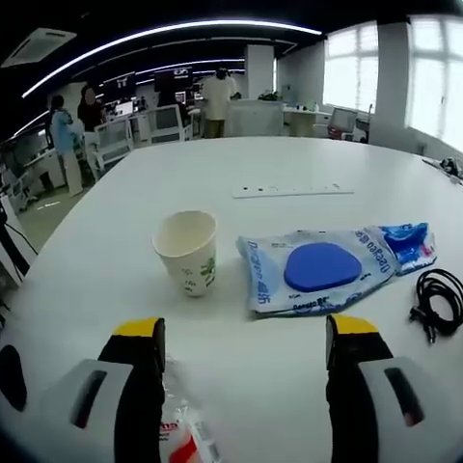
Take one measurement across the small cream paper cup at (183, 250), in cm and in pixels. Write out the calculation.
Real span ≈ 8.7 cm
Opposite edges: (182, 289), (185, 211)
Apparent span = sqrt((185 - 182)^2 + (289 - 211)^2) = 78 px
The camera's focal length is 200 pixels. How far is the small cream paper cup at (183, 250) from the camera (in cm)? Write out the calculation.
Depth = focal length * real span / apparent span = 200 * 8.7 / 78 = 22.3 cm
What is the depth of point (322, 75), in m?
3.37
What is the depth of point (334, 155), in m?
0.69
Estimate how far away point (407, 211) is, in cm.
38.2
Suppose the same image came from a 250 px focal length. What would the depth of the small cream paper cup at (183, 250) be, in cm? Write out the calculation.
Depth = focal length * real span / apparent span = 250 * 8.7 / 78 = 27.9 cm
